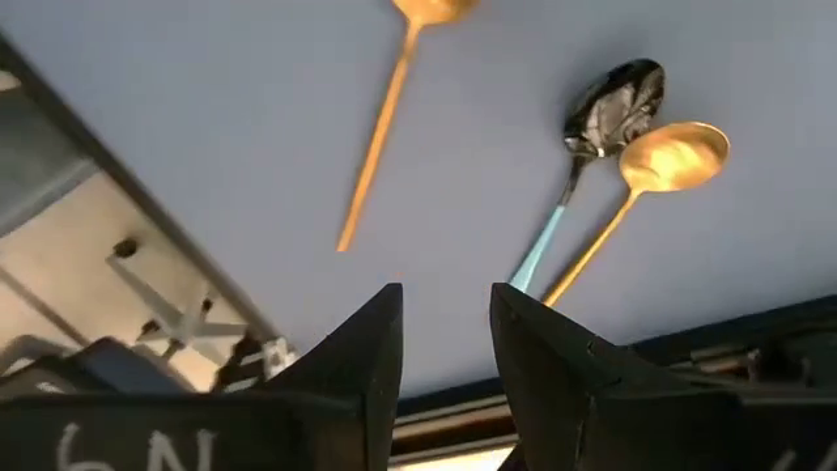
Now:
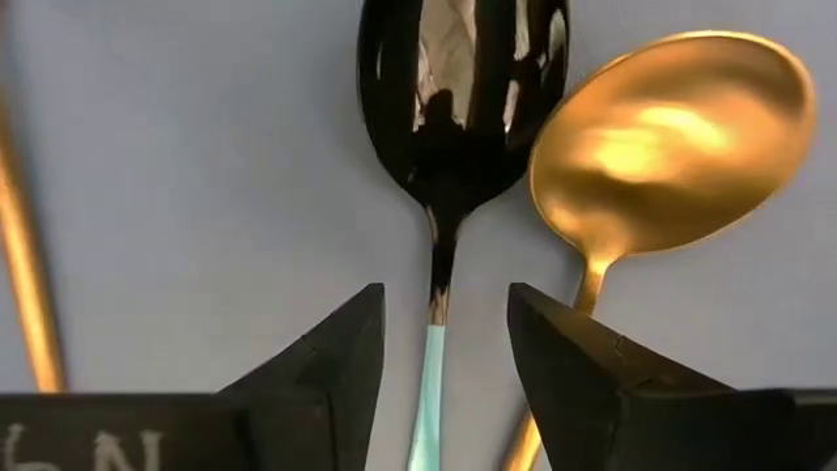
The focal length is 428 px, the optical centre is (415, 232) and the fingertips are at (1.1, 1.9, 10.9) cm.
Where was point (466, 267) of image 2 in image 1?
[584, 181]
